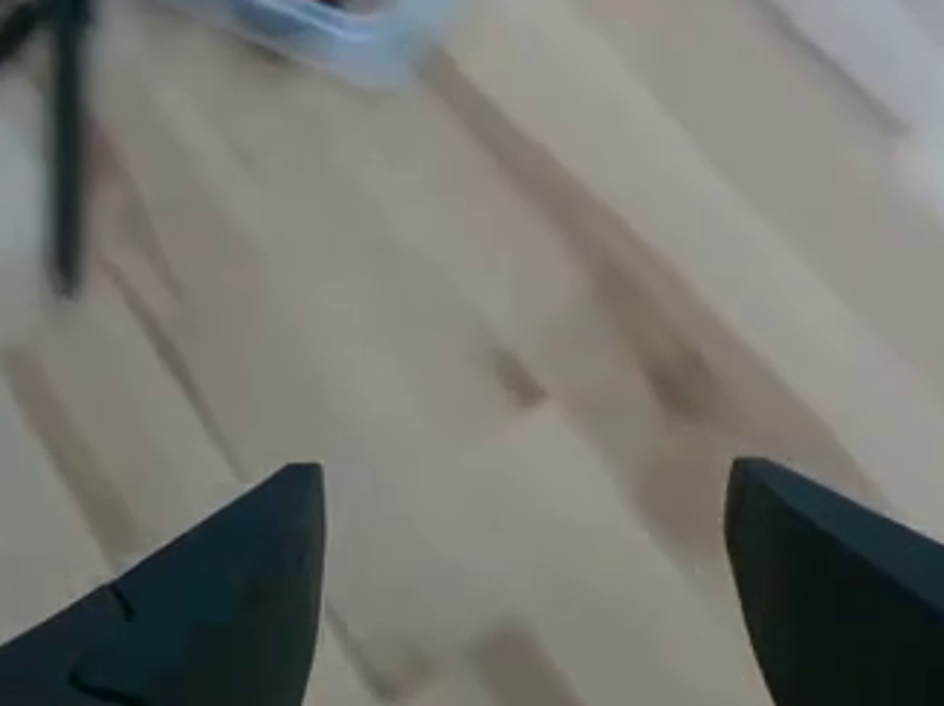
Tell me whether the hand should shift up or down, as the wrist camera sees it, to point at the box at pixel (314,15).
A: up
B: down
A
How far should the end effector advance along its axis to be level with the box at pixel (314,15)?
A: 8.6 inches
B: 17.5 inches
A
Left or right: which way must the jaws travel to line up with the box at pixel (314,15)?
A: right
B: left
B
